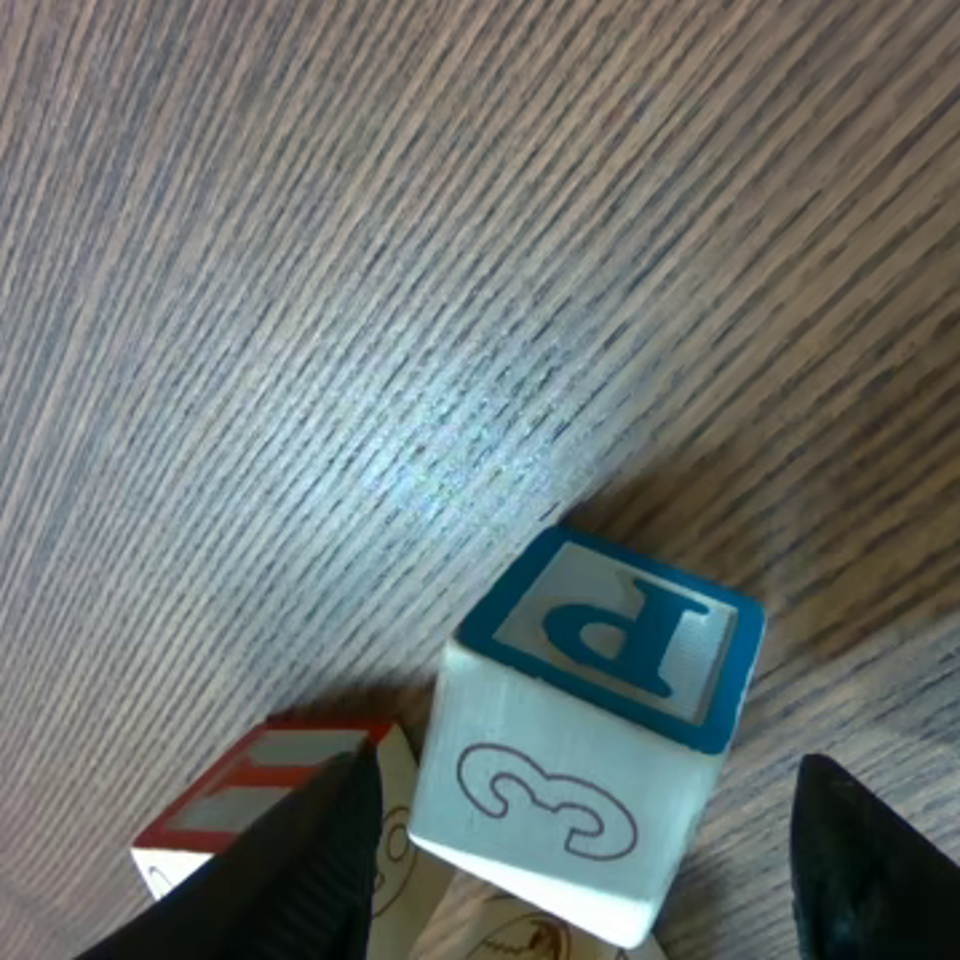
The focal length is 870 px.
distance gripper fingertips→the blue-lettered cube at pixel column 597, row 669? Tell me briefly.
My estimate: 0.018 m.
